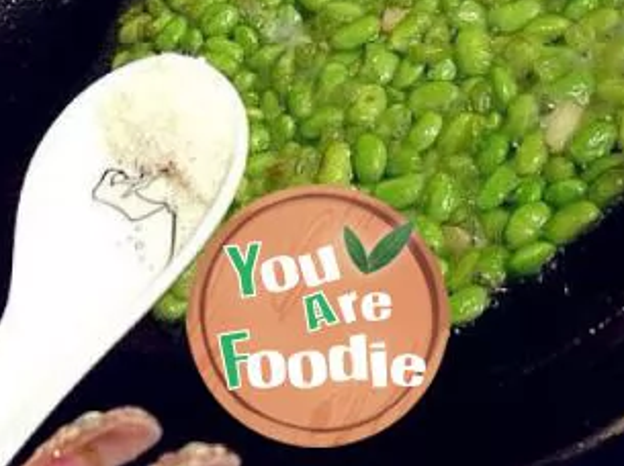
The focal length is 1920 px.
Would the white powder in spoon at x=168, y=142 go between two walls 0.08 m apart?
yes
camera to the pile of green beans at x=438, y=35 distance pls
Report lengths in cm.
Somewhere near 49.6 cm.
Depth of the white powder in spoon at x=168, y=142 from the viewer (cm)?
That's 48.0 cm.
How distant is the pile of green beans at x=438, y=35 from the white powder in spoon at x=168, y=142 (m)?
It's about 0.075 m.
